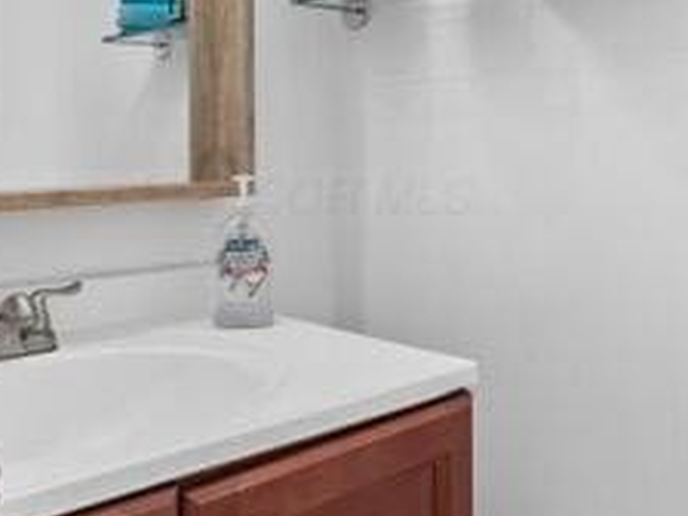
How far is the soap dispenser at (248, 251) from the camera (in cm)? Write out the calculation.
Endpoints: (244, 175), (244, 329)
Physical size ≈ 21.8 cm
Size in pixels = 329 − 175 = 154 px
Focal length ≈ 920 px
Depth = focal length × physical size / size in pixels = 920 × 21.8 / 154 = 130.2 cm
